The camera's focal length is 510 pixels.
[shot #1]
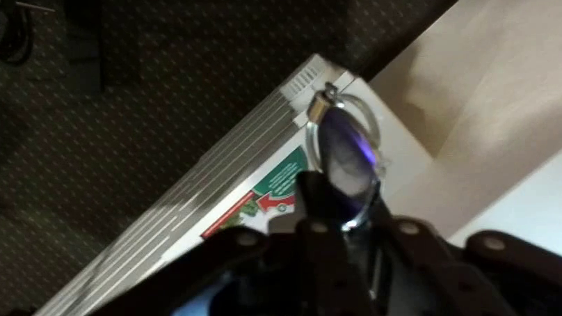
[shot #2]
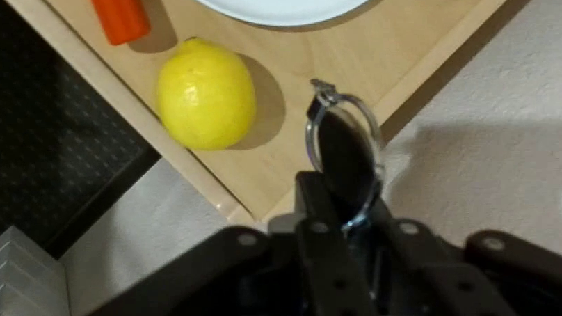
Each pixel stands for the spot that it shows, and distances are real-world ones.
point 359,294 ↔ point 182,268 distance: 0.037 m
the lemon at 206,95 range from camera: 0.318 m
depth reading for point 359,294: 0.096 m
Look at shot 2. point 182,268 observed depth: 0.107 m
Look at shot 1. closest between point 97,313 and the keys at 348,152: point 97,313
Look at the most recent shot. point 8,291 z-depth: 0.699 m
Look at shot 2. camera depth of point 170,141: 0.401 m
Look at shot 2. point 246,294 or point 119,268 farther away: point 119,268
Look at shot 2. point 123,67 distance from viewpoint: 0.351 m
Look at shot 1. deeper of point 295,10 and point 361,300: point 295,10
